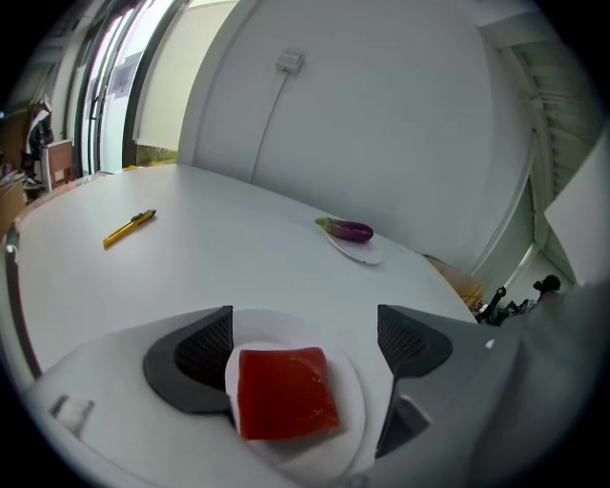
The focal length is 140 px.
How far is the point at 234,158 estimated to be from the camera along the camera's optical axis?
479 millimetres

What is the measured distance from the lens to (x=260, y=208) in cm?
32.9

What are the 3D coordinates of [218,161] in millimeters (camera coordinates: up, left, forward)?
(322, 348, 479)

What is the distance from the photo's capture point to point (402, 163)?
1.593 feet

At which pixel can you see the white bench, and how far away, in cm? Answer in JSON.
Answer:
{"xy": [238, 267], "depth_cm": 16.5}

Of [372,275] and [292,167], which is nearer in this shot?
[372,275]

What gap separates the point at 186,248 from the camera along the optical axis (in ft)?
0.503

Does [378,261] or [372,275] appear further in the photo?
[378,261]

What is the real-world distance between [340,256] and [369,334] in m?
0.149

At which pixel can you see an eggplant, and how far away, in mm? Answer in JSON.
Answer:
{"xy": [352, 230], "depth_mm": 318}

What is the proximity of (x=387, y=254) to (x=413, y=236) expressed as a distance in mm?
450

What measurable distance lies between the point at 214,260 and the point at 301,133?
0.510 m

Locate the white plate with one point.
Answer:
(355, 379)

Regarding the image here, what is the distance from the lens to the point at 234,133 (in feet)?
1.415

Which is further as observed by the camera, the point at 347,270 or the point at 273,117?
the point at 273,117

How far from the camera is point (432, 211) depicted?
0.591 metres

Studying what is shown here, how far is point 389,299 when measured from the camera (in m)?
0.210

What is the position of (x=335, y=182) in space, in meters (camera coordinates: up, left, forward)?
(0.234, -0.118, 0.534)

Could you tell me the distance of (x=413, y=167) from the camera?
490 millimetres

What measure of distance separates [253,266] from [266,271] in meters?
0.018
